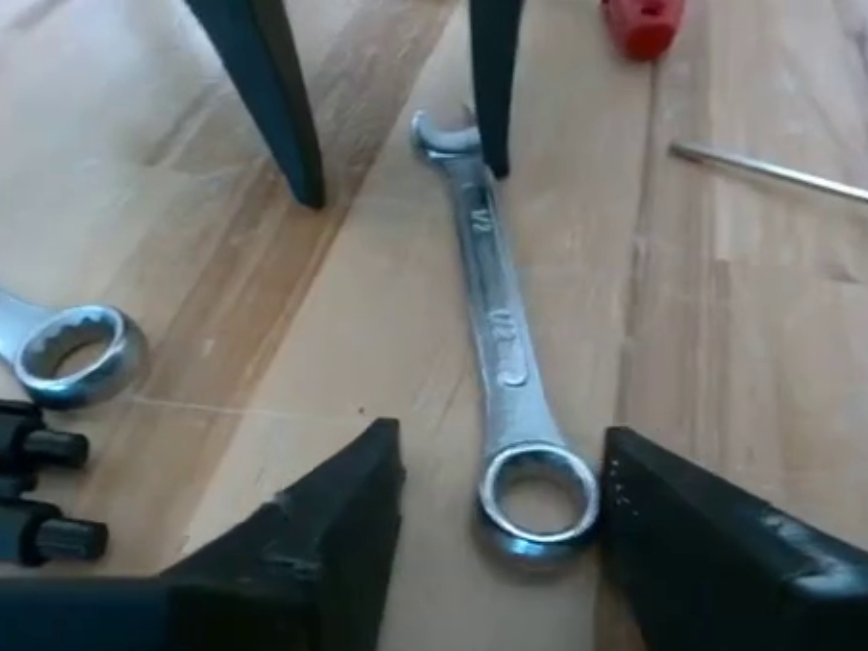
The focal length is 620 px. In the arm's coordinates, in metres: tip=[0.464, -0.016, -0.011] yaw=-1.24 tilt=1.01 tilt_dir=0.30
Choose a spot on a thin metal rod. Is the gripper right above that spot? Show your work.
Thin metal rod: at (694, 152)
Going straight down, the gripper lands at: (505, 452)
Gap right in the picture: about 0.054 m
Gap up in the picture: about 0.085 m
Picture right, in the arm's axes = (cos(yaw), sin(yaw)) = (cos(-1.24), sin(-1.24)) = (0.325, -0.946)
Picture up, in the arm's axes = (-sin(yaw), cos(yaw)) = (0.946, 0.325)
Move = gap right * picture right + gap up * picture up = 0.054 * (0.325, -0.946) + 0.085 * (0.946, 0.325) = (0.098, -0.023) m
New position = tip + move = (0.464, -0.016) + (0.098, -0.023) = (0.562, -0.039) m
Distance to move = sqrt(0.098^2 + (-0.023)^2) = 0.101 m
Lined up (within 0.02 m)? 0.101 >= 0.02, so no
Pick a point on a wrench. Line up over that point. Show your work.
Wrench: at (33, 335)
Going straight down, the gripper lands at: (505, 452)
Gap right in the picture: about -0.085 m
Gap up in the picture: about 0.017 m
Picture right, in the arm's axes = (cos(yaw), sin(yaw)) = (cos(-1.24), sin(-1.24)) = (0.325, -0.946)
Picture up, in the arm's axes = (-sin(yaw), cos(yaw)) = (0.946, 0.325)
Move = gap right * picture right + gap up * picture up = -0.085 * (0.325, -0.946) + 0.017 * (0.946, 0.325) = (-0.012, 0.086) m
New position = tip + move = (0.464, -0.016) + (-0.012, 0.086) = (0.452, 0.070) m
Distance to move = sqrt((-0.012)^2 + 0.086^2) = 0.087 m
Lined up before moving (within 0.02 m)? 0.087 >= 0.02, so no
